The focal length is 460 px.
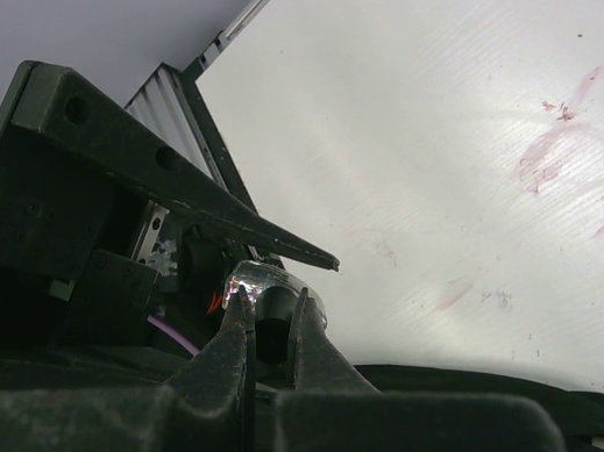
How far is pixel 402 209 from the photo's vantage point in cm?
41.5

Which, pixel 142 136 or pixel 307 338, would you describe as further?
pixel 142 136

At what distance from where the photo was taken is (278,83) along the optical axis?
1.672 feet

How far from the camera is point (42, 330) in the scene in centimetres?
15.9

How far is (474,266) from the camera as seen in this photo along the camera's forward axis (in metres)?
0.38

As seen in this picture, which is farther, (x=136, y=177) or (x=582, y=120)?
(x=582, y=120)

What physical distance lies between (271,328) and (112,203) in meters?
0.09

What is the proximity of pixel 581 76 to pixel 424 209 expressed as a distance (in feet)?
0.51

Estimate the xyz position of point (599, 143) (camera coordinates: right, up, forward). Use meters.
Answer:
(0.219, 0.061, 0.336)

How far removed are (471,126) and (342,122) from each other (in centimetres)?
12.6

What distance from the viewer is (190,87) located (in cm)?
60.6

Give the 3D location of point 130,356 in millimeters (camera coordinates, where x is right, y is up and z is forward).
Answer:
(-65, -49, 170)

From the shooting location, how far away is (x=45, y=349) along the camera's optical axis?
15.4 cm

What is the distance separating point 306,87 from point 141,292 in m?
0.35

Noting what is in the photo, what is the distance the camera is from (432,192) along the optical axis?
0.40 metres

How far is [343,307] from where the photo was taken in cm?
43.6

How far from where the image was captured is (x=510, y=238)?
36.2 centimetres

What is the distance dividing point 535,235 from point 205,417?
1.192 ft

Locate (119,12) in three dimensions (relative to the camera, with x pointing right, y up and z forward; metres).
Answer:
(-0.211, 0.246, 0.530)

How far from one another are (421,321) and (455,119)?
177mm

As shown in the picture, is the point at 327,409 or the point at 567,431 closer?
the point at 327,409

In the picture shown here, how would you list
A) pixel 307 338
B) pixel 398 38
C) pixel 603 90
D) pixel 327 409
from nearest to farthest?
pixel 327 409 < pixel 307 338 < pixel 603 90 < pixel 398 38

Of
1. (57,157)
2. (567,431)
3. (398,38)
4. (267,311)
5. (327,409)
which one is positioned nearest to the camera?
(327,409)
